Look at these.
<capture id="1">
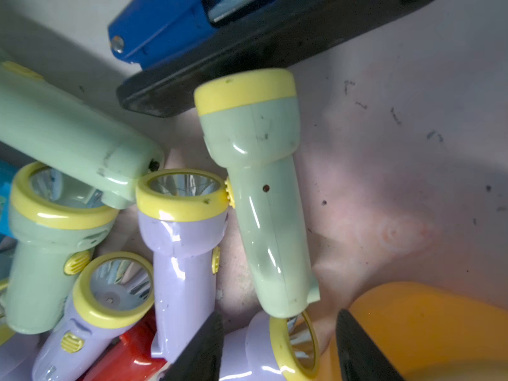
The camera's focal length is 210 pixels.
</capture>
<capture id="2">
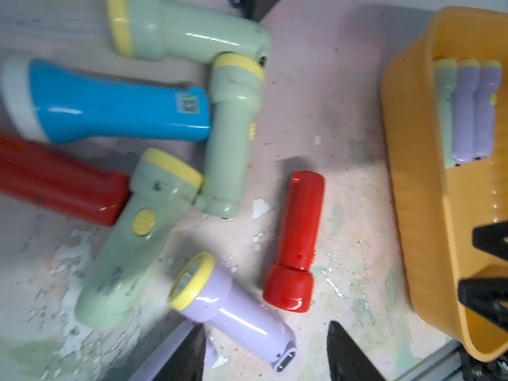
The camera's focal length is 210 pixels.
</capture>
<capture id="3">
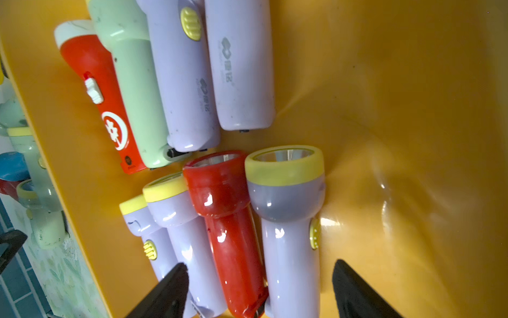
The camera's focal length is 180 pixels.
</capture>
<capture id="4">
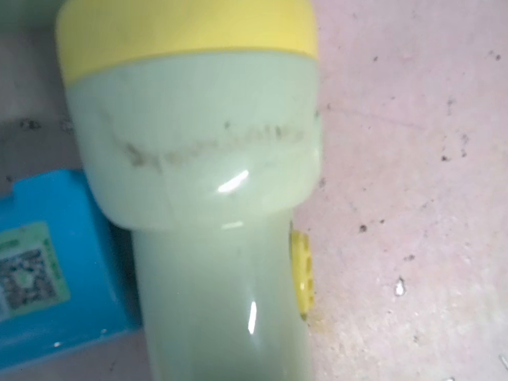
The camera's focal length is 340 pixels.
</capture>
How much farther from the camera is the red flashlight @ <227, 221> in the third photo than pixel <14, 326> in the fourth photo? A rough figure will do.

55mm

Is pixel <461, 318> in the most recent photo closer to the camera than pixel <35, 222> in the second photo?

yes

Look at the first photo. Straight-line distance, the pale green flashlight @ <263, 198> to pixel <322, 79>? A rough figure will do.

73mm

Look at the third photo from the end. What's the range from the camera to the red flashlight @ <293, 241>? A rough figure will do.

190mm

